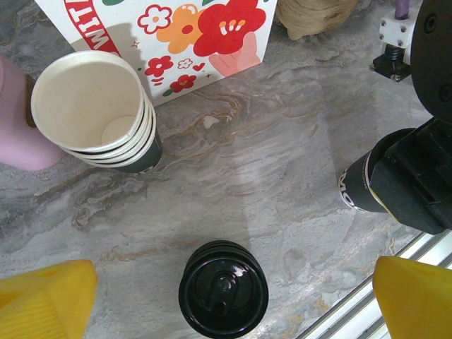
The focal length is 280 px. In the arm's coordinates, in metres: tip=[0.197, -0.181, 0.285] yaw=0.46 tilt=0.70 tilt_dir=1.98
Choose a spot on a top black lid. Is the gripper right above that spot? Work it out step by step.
Top black lid: at (223, 289)
Going straight down, the gripper lands at: (225, 252)
Offset right in the image ~ -0.002 m
Offset up in the image ~ -0.039 m
Image right, in the arm's axes = (cos(yaw), sin(yaw)) = (cos(0.46), sin(0.46)) = (0.896, 0.444)
Image up, in the arm's axes = (-sin(yaw), cos(yaw)) = (-0.444, 0.896)
Move = offset right * image right + offset up * image up = -0.002 * (0.896, 0.444) + (-0.039) * (-0.444, 0.896) = (0.016, -0.036) m
Goal = tip + move = (0.197, -0.181) + (0.016, -0.036) = (0.213, -0.217) m
Distance to move = sqrt(0.016**2 + (-0.036)**2) = 0.039 m
Lined up (within 0.02 m)? 0.039 >= 0.02, so no
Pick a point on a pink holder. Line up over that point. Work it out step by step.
Pink holder: at (25, 150)
Going straight down, the gripper lands at: (225, 252)
Offset right in the image ~ -0.227 m
Offset up in the image ~ 0.110 m
Image right, in the arm's axes = (cos(yaw), sin(yaw)) = (cos(0.46), sin(0.46)) = (0.896, 0.444)
Image up, in the arm's axes = (-sin(yaw), cos(yaw)) = (-0.444, 0.896)
Move = offset right * image right + offset up * image up = -0.227 * (0.896, 0.444) + 0.110 * (-0.444, 0.896) = (-0.252, -0.002) m
Goal = tip + move = (0.197, -0.181) + (-0.252, -0.002) = (-0.055, -0.183) m
Distance to move = sqrt((-0.252)**2 + (-0.002)**2) = 0.252 m
Lined up before moving (within 0.02 m)? 0.252 >= 0.02, so no
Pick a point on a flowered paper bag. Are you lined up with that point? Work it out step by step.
Flowered paper bag: at (182, 45)
Going straight down, the gripper lands at: (225, 252)
Offset right in the image ~ -0.049 m
Offset up in the image ~ 0.219 m
Image right, in the arm's axes = (cos(yaw), sin(yaw)) = (cos(0.46), sin(0.46)) = (0.896, 0.444)
Image up, in the arm's axes = (-sin(yaw), cos(yaw)) = (-0.444, 0.896)
Move = offset right * image right + offset up * image up = -0.049 * (0.896, 0.444) + 0.219 * (-0.444, 0.896) = (-0.141, 0.174) m
Goal = tip + move = (0.197, -0.181) + (-0.141, 0.174) = (0.056, -0.007) m
Distance to move = sqrt((-0.141)**2 + 0.174**2) = 0.224 m
Lined up (within 0.02 m)? 0.224 >= 0.02, so no
